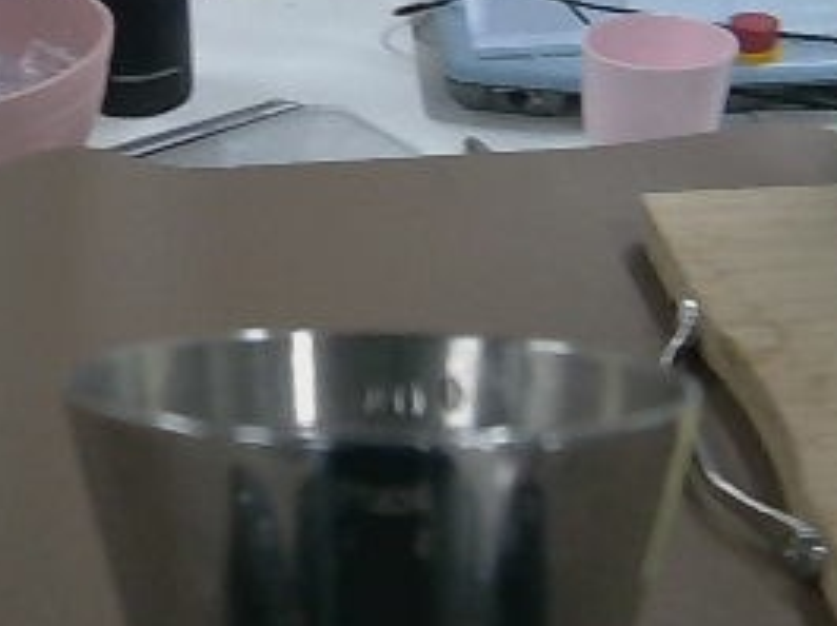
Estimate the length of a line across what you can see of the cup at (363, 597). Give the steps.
Real size ~ 5.0 cm
Edges: (121, 597), (636, 597)
Apparent size = 636 - 121 = 515 px
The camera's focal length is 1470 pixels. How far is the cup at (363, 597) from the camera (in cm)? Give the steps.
Distance from the camera = focal length * real size / apparent size = 1470 * 5.0 / 515 = 14.3 cm
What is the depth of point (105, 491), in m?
0.146
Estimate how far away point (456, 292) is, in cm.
49.2
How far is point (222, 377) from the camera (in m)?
0.175
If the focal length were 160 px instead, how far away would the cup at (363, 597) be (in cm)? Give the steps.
Distance from the camera = focal length * real size / apparent size = 160 * 5.0 / 515 = 1.6 cm
